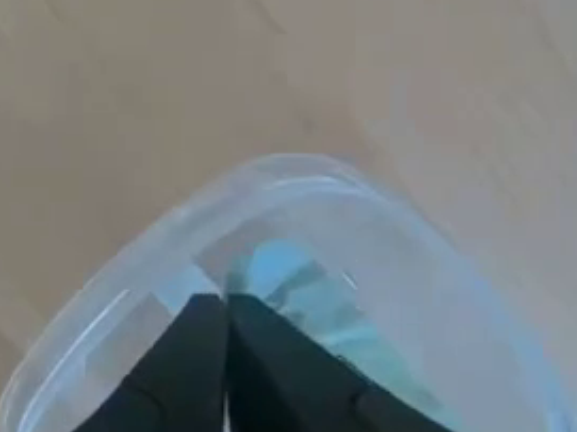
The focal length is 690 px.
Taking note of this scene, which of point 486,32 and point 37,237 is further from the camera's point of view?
point 486,32

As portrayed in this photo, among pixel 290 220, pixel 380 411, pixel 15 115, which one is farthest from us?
pixel 290 220

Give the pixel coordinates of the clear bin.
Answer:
[73,335]

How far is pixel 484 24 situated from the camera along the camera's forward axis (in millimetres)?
178

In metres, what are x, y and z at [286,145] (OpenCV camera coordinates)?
(-0.001, -0.017, 0.168)

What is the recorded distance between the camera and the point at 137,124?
0.156m

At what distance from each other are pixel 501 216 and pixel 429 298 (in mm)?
28

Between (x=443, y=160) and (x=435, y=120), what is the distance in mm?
10

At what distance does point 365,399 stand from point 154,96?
0.101 metres

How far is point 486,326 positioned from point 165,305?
85 millimetres

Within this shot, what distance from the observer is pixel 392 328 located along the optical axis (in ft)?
0.604

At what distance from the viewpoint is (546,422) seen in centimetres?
20.3

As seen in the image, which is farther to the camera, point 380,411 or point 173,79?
point 173,79

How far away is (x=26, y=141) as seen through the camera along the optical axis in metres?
0.149

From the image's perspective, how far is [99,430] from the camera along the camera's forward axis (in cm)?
6.3

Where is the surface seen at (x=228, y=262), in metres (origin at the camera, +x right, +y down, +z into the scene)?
(-0.015, 0.011, 0.169)

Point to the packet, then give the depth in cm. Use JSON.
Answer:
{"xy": [309, 290], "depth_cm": 17.6}

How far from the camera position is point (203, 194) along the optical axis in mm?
163

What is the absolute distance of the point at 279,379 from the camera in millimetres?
79
